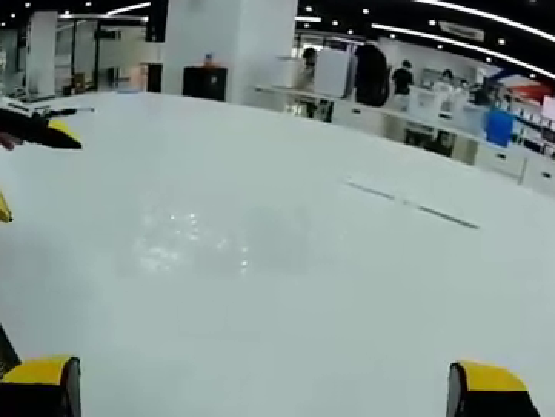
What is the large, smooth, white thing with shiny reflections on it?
A white tabletop
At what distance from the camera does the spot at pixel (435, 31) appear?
It's 4.66 meters away.
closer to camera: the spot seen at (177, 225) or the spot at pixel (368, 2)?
Should be the spot seen at (177, 225).
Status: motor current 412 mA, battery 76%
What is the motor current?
412 mA
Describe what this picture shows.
A wide white table seen between yellow and black gripper fingers, with a thin strip lying on it and people at counters in a bright open room behind.
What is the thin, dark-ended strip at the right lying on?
The white table
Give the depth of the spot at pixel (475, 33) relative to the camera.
It's 4.33 meters away.
